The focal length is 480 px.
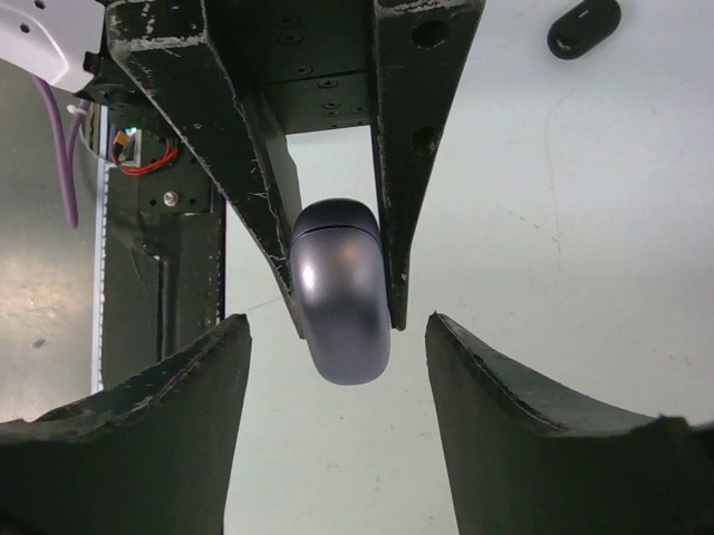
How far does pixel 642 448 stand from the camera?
46mm

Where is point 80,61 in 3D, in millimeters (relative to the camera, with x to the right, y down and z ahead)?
(-184, -137, 310)

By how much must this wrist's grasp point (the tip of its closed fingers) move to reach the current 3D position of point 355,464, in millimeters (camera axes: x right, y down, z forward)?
(4, 163, 290)

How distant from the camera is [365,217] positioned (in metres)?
0.140

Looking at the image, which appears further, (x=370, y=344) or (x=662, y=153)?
(x=662, y=153)

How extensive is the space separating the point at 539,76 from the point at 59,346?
52.8 centimetres

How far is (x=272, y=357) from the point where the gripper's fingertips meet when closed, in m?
0.316

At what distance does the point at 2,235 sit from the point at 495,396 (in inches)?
21.58

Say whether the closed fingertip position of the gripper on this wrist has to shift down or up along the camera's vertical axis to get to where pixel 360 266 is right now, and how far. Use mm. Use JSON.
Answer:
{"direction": "up", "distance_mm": 18}

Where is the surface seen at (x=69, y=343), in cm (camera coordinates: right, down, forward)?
(-28.3, 7.5, 46.0)

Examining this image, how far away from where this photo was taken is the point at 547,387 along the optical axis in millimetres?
90

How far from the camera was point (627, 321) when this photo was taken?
431 mm

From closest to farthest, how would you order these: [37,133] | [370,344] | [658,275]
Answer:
[370,344], [658,275], [37,133]

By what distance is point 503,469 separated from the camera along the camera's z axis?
8.0 centimetres

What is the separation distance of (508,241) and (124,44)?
0.394 metres

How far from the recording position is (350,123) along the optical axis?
0.612ft

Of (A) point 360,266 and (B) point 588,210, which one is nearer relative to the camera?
(A) point 360,266

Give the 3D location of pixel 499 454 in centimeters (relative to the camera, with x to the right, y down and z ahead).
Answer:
(2.4, 3.2, 8.3)

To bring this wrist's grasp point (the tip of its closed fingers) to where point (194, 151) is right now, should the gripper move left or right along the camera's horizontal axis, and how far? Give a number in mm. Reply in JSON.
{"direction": "left", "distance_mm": 36}

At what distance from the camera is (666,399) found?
42.5 cm

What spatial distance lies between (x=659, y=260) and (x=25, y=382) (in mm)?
611

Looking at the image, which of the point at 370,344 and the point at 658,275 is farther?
the point at 658,275

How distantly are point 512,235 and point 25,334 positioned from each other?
0.483 meters

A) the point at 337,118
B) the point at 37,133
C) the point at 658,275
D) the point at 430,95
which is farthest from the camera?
the point at 37,133

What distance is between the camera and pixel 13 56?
0.301m

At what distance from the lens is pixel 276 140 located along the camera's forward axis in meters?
0.151

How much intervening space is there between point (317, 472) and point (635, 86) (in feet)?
1.501
